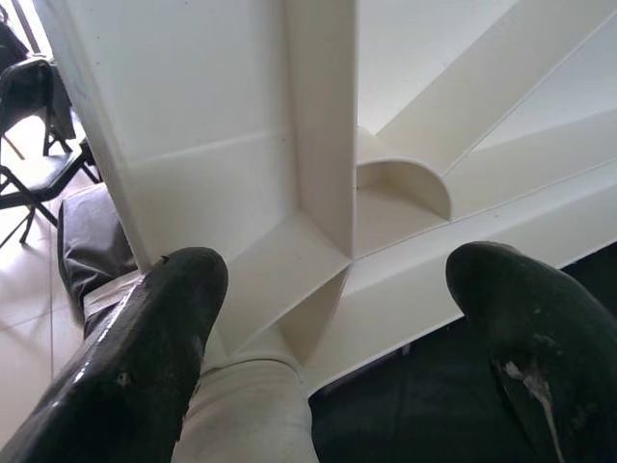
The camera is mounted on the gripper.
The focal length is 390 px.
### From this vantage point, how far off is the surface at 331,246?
143 mm

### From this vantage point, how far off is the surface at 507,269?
81 mm

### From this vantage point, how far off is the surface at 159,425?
66 mm

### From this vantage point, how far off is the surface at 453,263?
103 mm

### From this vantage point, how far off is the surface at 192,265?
86 mm

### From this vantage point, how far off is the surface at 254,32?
111 mm

